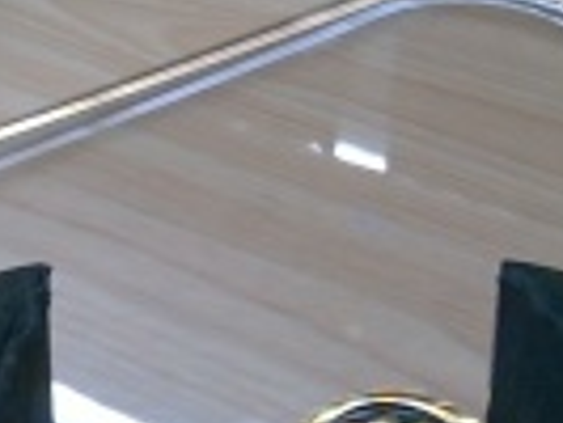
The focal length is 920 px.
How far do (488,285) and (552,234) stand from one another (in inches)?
0.79

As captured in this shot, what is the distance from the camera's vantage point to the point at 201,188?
8.06 inches

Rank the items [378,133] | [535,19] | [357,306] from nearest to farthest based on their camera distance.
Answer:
[357,306] → [378,133] → [535,19]

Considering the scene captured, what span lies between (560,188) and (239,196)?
0.228 ft

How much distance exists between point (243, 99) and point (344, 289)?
6.2 cm

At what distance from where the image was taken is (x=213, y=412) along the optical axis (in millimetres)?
167

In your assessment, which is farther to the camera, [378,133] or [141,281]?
[378,133]

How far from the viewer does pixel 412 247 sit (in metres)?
0.194

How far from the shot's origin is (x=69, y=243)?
0.635 feet

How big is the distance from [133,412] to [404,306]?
5.7 cm

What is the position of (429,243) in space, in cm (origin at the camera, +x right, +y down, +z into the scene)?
(3.0, 0.7, 19.5)

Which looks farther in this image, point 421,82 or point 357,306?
point 421,82

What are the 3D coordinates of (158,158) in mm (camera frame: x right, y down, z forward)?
(-29, -12, 211)

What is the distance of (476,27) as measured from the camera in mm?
244

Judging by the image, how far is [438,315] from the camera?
183mm

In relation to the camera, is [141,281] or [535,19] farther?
[535,19]

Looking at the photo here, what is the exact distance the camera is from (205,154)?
0.696ft

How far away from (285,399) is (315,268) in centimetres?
3.2

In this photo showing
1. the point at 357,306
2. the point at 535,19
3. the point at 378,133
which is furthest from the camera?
the point at 535,19

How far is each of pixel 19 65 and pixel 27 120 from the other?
0.072 feet

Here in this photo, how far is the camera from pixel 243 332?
0.588ft

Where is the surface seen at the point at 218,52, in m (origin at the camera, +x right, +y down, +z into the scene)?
(-0.017, -0.040, 0.238)

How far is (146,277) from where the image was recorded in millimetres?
188
